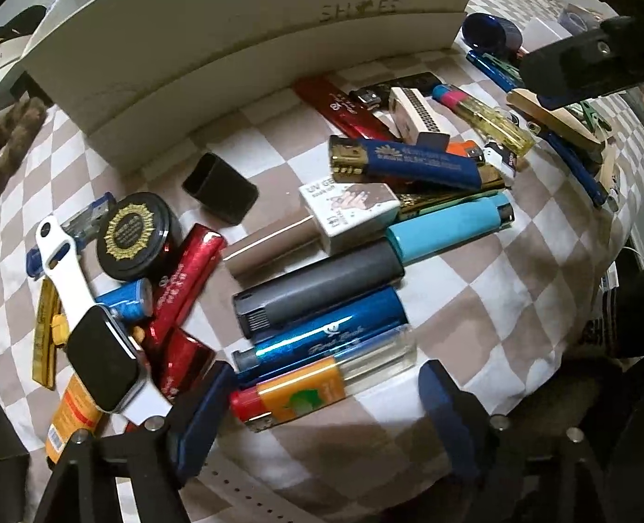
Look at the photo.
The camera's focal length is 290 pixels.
The camera is separated from the spot at pixel x=248, y=246 by 4.9in.
The straight-line distance between the spot at pixel x=170, y=260 and the spot at pixel x=370, y=448 is 5.1in.
Depth-wise, the spot at pixel x=391, y=184 exceeds the spot at pixel x=301, y=473 by 1.3in.
The scene depth at the spot at pixel x=170, y=260 is 5.1in.
In this image, the depth of the spot at pixel x=319, y=232 is roughly 5.1in.
Relative to the camera, the spot at pixel x=155, y=113 sits at a depth of 5.2in.
The straight-line distance between the spot at pixel x=248, y=246 and the spot at pixel x=155, y=113 is 4.1in.
In camera coordinates, the spot at pixel x=370, y=448 has a depth of 4.1in.
